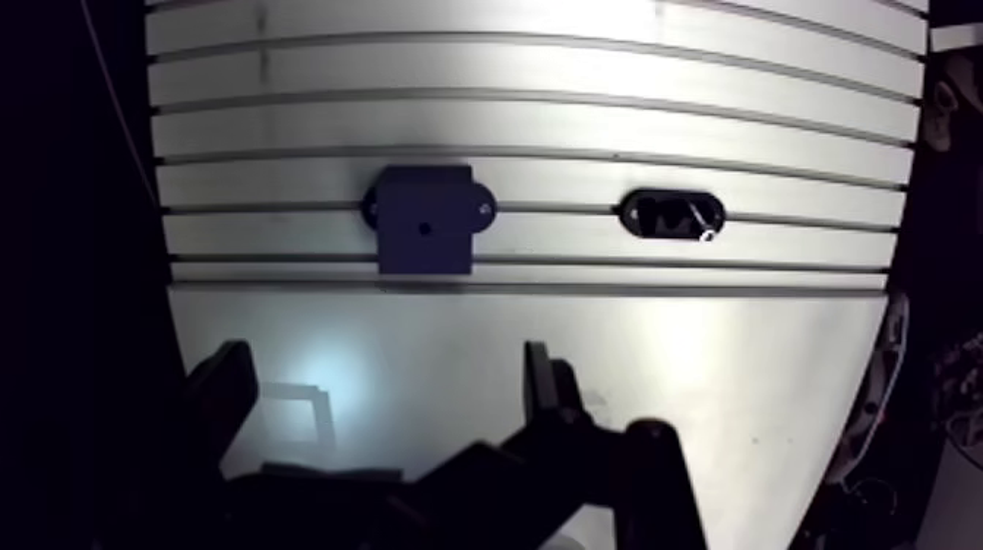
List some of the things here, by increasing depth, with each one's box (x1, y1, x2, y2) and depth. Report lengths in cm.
1. dark purple plastic block: [370, 165, 497, 275], 42.6 cm
2. black oval plastic part: [614, 189, 726, 241], 48.7 cm

